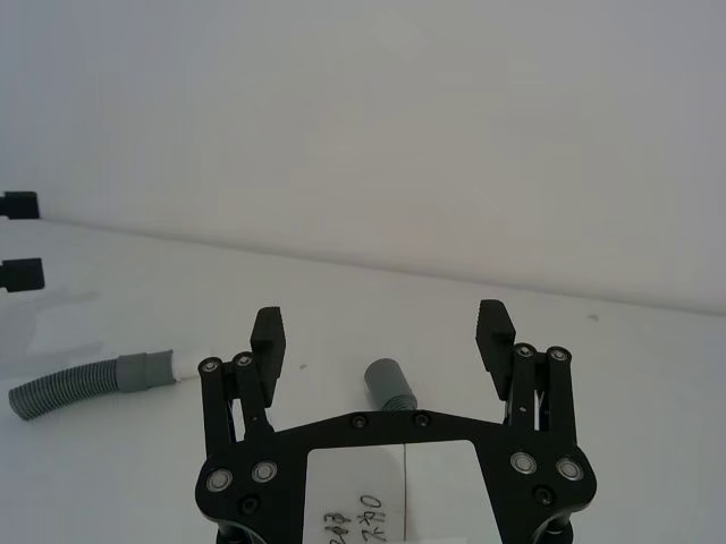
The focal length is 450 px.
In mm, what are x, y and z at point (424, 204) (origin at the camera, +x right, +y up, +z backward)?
(58, 66, -437)

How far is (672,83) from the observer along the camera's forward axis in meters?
0.340

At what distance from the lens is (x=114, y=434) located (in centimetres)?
30.1

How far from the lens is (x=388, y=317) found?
42.0cm

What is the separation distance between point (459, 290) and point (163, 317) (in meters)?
0.288

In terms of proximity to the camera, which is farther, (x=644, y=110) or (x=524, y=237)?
(x=524, y=237)

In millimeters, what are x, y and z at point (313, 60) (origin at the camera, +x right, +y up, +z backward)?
(-45, 185, -387)

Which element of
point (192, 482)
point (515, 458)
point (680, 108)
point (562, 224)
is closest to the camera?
point (515, 458)

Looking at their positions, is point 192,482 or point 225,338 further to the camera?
point 225,338

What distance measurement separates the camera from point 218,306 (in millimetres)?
425

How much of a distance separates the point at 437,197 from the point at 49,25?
0.403m

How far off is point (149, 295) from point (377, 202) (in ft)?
0.793

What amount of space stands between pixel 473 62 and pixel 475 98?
0.028 m

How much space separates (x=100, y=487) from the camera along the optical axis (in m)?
0.270

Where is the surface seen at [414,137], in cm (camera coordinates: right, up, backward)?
(4.5, 12.2, -40.3)

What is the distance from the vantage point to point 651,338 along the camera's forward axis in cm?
40.5

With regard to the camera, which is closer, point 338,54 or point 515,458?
point 515,458

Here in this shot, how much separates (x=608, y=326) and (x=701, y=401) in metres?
0.095

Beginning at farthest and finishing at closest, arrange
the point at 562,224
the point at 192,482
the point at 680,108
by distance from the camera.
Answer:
the point at 562,224, the point at 680,108, the point at 192,482

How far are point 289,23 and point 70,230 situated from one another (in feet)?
1.192

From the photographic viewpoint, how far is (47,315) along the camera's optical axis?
0.401 meters

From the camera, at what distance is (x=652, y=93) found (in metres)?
0.345

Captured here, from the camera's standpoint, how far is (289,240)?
1.636 ft
